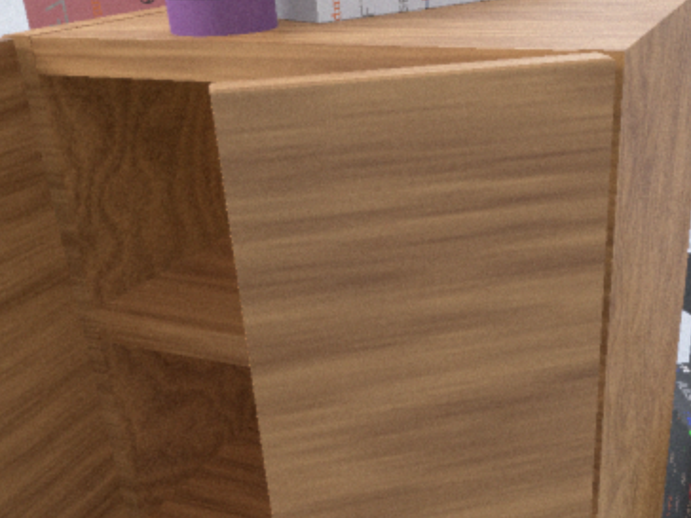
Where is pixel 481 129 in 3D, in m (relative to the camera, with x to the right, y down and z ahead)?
(0.045, -0.043, 0.283)

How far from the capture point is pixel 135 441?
0.50 m

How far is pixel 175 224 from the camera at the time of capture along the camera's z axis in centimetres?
51.6

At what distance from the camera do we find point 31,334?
43.7 cm

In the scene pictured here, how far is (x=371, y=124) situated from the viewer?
0.907 ft

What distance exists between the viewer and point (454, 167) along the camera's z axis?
0.939 ft

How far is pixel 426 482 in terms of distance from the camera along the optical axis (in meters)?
0.33

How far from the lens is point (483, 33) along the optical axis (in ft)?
1.16

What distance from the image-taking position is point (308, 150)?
0.906 ft

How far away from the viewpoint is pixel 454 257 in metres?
0.30
